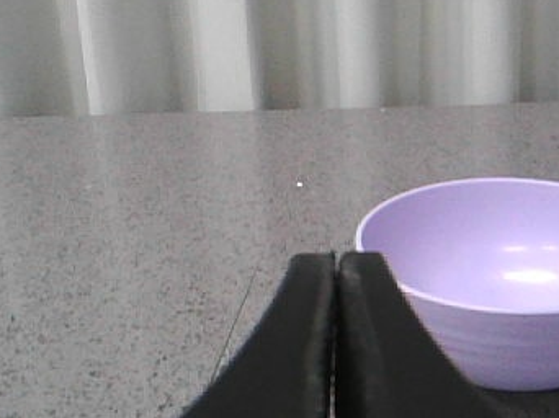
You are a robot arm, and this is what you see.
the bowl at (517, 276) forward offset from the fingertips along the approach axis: 235 mm
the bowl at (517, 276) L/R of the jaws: right
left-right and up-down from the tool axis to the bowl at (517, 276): right 89 mm, down 146 mm
